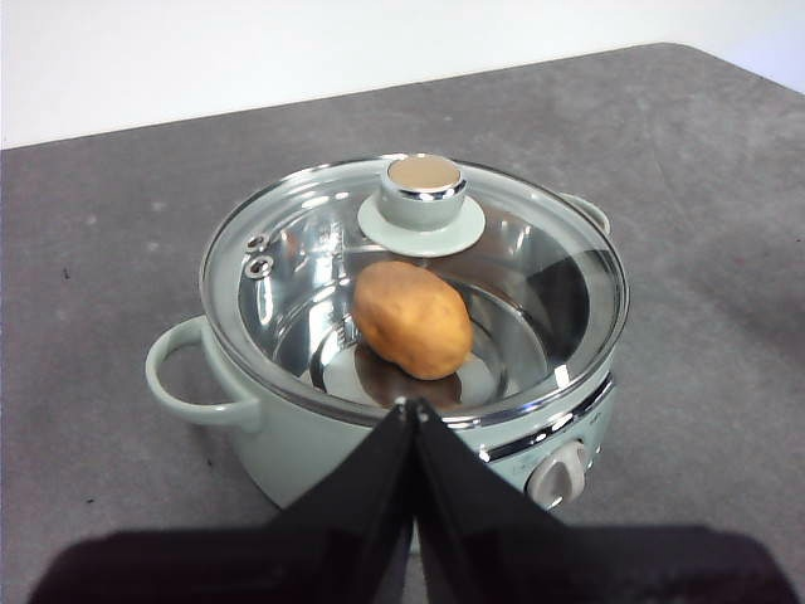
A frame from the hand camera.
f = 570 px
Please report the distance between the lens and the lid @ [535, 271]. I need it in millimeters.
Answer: I'd estimate 394 millimeters.
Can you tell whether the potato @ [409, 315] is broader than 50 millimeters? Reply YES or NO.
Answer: YES.
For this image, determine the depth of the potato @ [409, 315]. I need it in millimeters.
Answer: Roughly 349 millimeters from the viewpoint.
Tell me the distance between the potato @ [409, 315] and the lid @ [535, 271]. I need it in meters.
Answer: The distance is about 0.102 meters.
